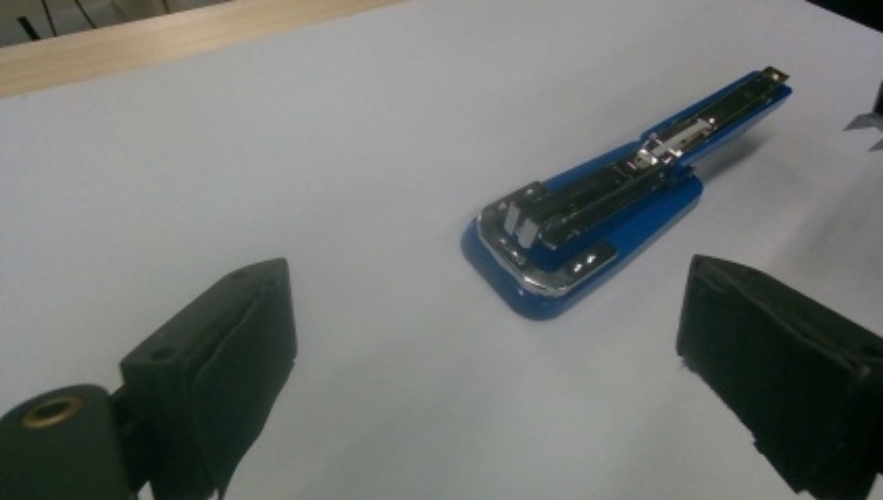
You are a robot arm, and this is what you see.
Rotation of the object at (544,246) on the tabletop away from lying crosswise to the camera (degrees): 39
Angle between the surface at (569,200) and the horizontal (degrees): 13
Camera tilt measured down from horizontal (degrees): 52
